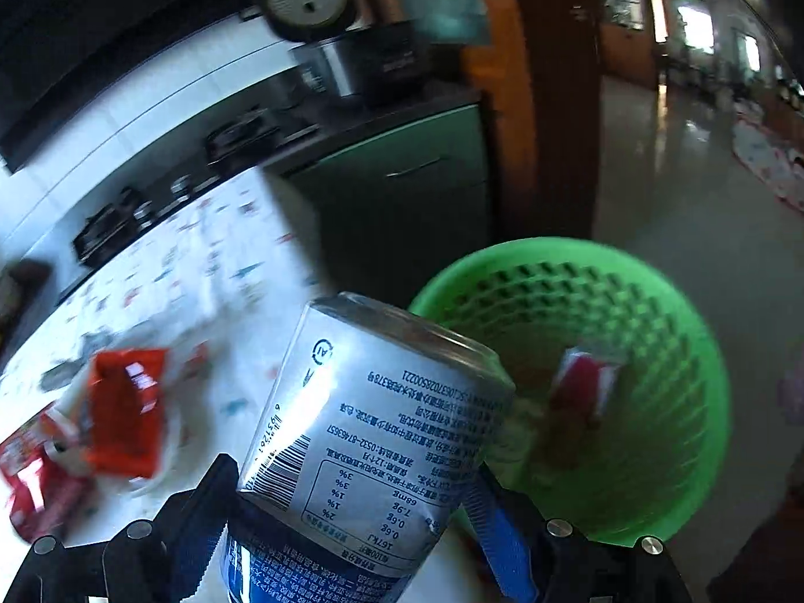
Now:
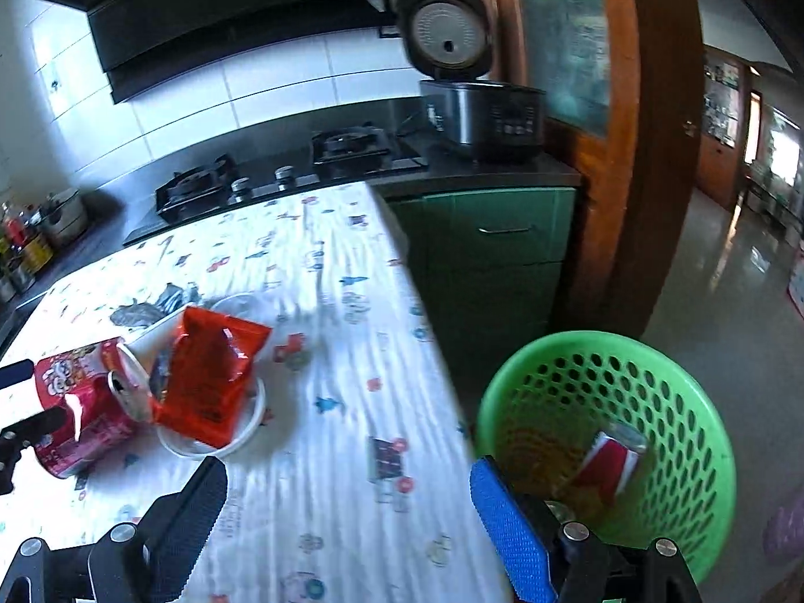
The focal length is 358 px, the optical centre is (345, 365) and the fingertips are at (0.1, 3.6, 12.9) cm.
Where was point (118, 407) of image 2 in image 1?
[61, 469]
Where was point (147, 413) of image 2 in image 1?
[87, 466]
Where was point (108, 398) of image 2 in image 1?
[50, 464]
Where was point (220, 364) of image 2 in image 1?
[133, 399]
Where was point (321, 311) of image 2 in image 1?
[221, 312]
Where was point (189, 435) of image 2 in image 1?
[124, 475]
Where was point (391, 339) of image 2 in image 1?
[284, 320]
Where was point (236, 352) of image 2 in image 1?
[143, 383]
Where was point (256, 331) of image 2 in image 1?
[153, 357]
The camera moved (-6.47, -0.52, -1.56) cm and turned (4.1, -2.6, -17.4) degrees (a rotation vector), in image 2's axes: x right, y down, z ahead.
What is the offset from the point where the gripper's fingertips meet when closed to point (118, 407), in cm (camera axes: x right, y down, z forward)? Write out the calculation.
In image 1: (61, 469)
Lens distortion: too large to triangulate
Estimated depth ≈ 25.1 cm
Right of the camera ≈ -18.8 cm
Down from the camera ≈ 3.4 cm
From the fingertips = (right, down, depth) - fingertips = (-18.8, 3.4, 25.1) - (0.1, 3.6, 12.9) = (-18.9, -0.2, 12.2) cm
Between the fingers? no
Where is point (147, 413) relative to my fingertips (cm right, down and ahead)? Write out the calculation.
In image 1: (87, 466)
Lens distortion: too large to triangulate
Estimated depth ≈ 27.5 cm
Right of the camera ≈ -17.3 cm
Down from the camera ≈ 4.2 cm
From the fingertips = (right, down, depth) - fingertips = (-17.3, 4.2, 27.5) - (0.1, 3.6, 12.9) = (-17.4, 0.6, 14.6) cm
Between the fingers? no
